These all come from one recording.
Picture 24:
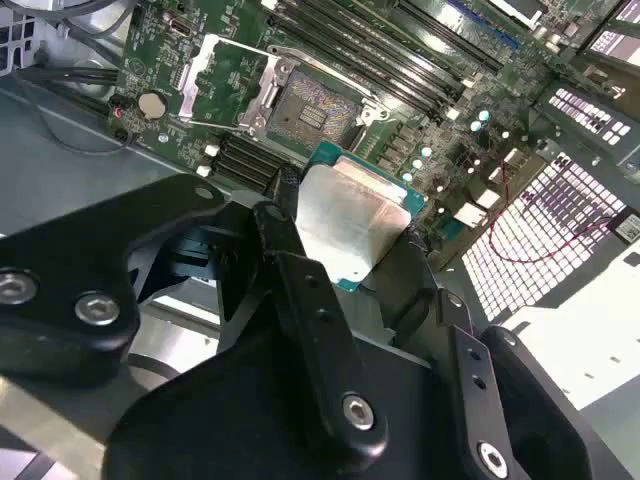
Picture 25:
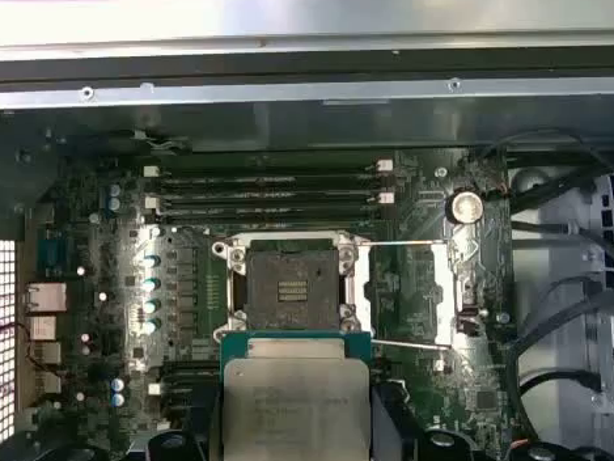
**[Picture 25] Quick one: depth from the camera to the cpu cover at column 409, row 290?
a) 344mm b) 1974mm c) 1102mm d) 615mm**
a

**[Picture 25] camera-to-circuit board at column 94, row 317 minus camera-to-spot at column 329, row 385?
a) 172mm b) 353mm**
a

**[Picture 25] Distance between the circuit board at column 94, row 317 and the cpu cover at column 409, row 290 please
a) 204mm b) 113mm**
a

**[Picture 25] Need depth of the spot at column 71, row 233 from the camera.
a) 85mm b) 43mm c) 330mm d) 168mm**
c

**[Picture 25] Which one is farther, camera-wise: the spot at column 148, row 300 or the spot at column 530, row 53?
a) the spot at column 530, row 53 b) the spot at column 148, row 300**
b

